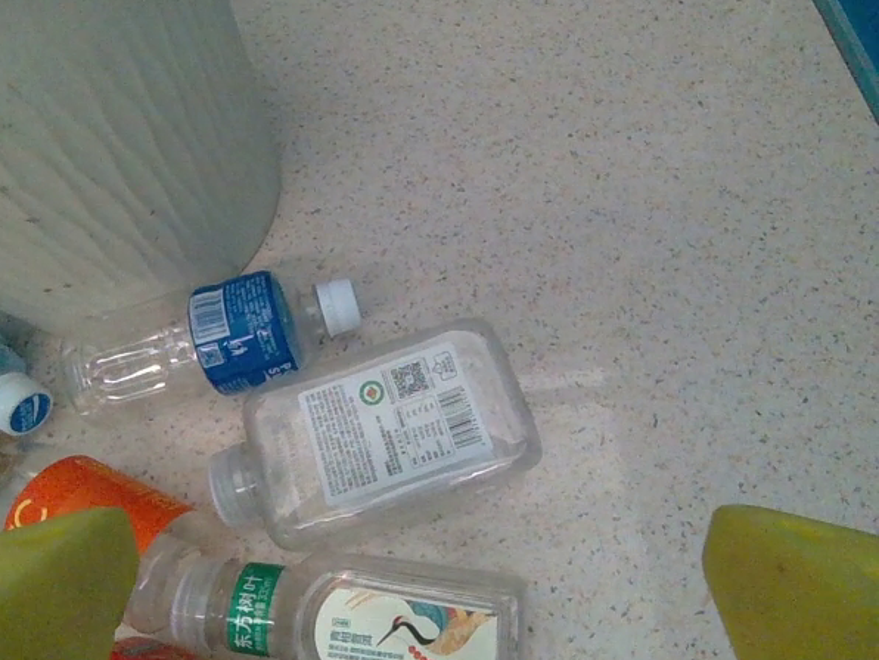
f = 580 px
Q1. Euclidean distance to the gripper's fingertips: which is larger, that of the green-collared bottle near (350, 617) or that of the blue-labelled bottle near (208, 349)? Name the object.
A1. The blue-labelled bottle.

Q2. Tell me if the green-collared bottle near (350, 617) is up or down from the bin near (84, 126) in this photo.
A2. Down.

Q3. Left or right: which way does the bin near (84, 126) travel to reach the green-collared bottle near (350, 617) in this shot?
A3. Right.

